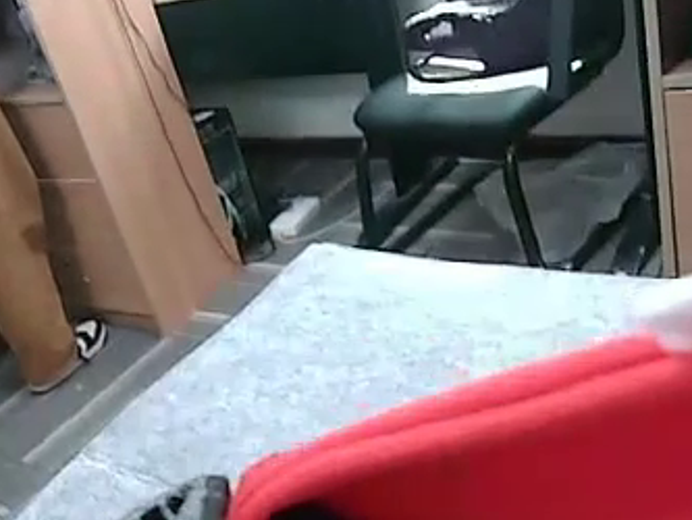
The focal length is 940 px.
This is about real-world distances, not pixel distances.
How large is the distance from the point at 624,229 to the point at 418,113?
1.654ft

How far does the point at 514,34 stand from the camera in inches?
74.20

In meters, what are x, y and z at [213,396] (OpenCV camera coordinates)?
(-0.096, 0.098, 0.669)

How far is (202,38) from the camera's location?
2.454 meters

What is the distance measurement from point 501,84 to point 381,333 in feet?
4.062

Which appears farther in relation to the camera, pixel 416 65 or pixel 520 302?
pixel 416 65

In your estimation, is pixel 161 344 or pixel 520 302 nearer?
pixel 520 302

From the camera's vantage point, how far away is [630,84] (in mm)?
2291

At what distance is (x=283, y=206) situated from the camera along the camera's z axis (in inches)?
101.84

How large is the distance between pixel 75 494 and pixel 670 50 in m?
1.178

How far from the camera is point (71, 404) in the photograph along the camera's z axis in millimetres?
2079

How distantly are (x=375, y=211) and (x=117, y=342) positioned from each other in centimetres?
70.4

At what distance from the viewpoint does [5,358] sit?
2322 mm

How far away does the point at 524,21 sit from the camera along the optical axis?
1.867 m

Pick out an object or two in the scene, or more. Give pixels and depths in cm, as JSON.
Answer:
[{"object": "table", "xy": [348, 346], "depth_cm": 68.1}]

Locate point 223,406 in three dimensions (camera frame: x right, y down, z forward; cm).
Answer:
(-8.7, 10.3, 65.4)

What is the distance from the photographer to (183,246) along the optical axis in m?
2.256

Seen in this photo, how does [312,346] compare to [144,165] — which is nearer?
[312,346]
